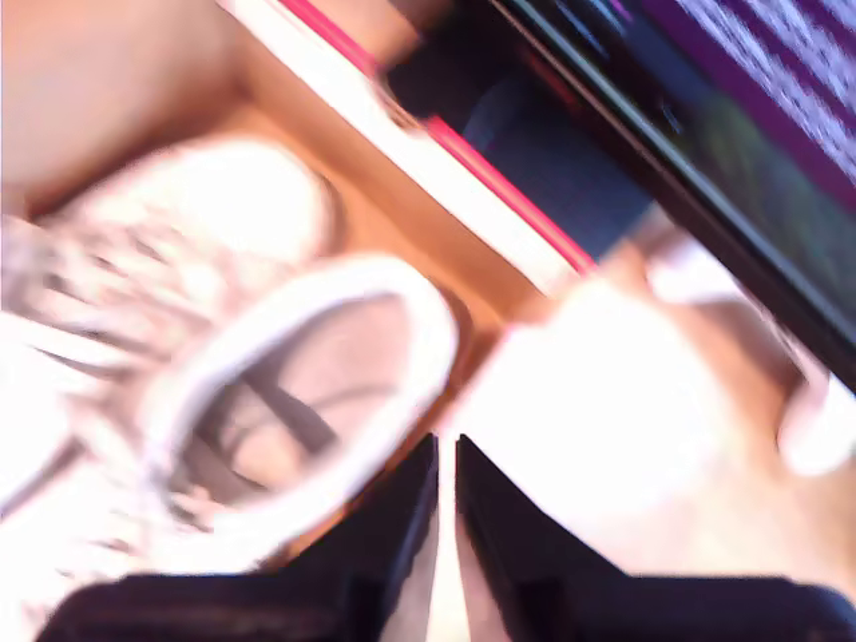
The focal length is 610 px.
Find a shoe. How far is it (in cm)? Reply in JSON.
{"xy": [274, 415], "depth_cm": 30.0}
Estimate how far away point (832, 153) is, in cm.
20.0
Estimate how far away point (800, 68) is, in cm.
18.9
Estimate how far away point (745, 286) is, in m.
0.26
